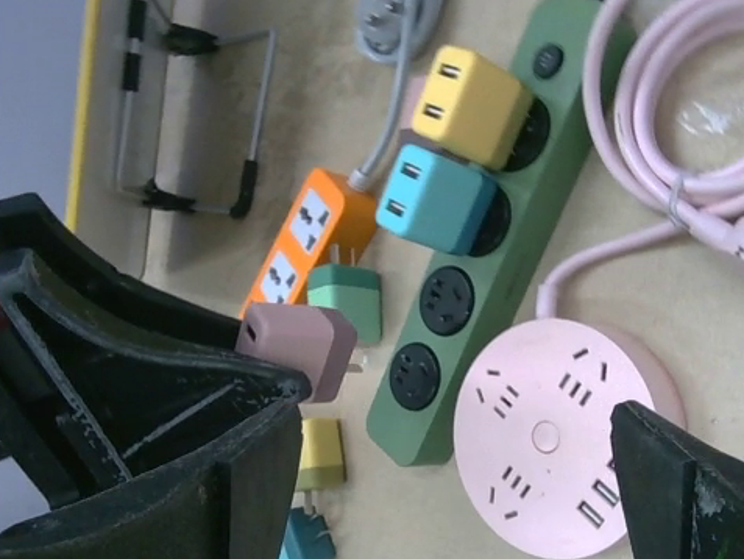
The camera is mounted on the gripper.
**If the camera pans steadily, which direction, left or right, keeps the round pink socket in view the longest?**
Right.

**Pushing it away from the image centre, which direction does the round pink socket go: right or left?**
Right.

